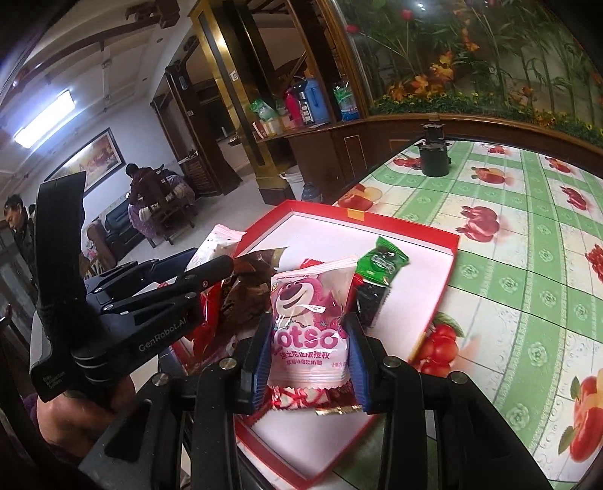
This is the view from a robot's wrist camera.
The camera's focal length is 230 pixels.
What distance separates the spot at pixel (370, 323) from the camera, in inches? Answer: Approx. 7.4 in.
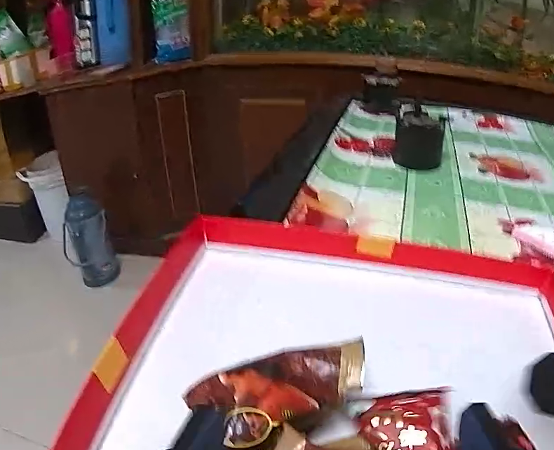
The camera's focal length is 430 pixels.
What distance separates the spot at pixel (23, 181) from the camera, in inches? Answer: Approx. 70.4 in.
